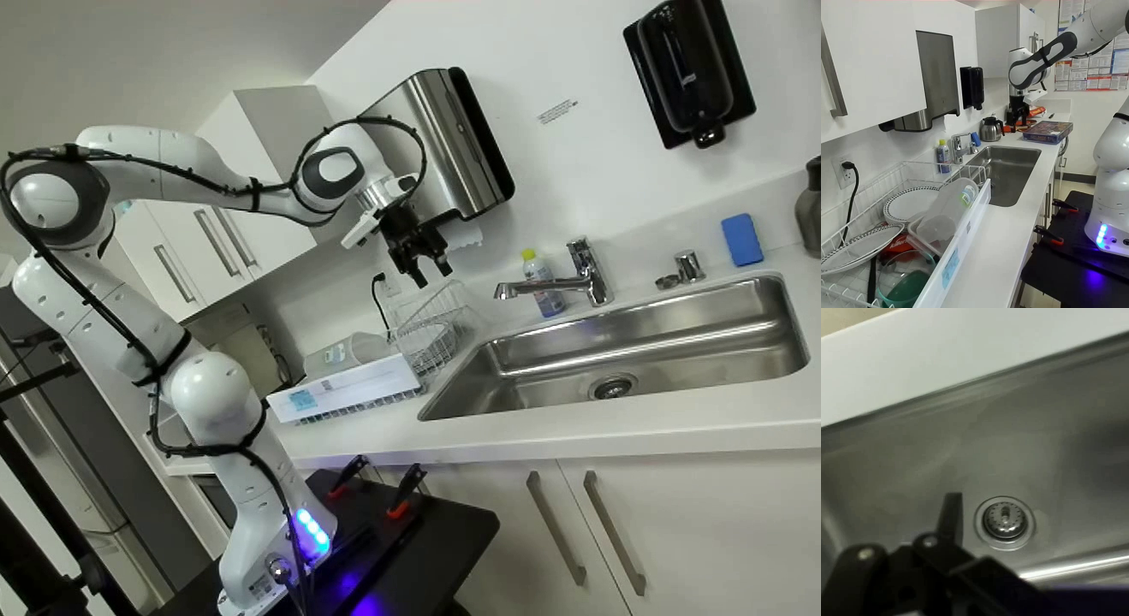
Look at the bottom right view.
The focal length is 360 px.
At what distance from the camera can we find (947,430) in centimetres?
62.1

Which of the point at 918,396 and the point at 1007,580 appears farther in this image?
the point at 918,396

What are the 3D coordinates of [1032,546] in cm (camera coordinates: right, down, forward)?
(11.2, 16.3, 68.3)

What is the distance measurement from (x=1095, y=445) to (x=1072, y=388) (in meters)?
0.11

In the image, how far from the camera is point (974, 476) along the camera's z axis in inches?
25.35

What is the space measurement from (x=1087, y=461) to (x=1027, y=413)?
0.13 metres

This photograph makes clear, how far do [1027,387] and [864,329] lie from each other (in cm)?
25.4

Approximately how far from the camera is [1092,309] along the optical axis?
15.89 inches

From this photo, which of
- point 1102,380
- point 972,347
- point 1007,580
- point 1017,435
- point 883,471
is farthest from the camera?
point 883,471

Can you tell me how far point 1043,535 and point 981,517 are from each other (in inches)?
4.79

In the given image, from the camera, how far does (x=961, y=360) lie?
1.482 feet

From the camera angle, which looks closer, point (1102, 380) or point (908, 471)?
point (1102, 380)

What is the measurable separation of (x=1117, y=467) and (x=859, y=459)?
1.506 ft

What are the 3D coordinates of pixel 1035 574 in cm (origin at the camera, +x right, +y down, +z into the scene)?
(11.8, 22.2, 69.4)

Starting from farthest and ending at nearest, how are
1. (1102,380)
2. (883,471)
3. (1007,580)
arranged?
(883,471) → (1102,380) → (1007,580)

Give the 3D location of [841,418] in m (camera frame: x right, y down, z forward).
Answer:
(-0.186, -0.061, 0.509)

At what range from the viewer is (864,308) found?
57.66 inches

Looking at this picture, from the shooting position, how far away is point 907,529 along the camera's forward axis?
699 mm

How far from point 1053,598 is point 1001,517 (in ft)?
1.95

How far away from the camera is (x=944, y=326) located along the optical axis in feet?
1.44

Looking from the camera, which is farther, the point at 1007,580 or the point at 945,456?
the point at 945,456

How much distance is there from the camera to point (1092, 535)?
25.88 inches

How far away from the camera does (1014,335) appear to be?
1.406 ft
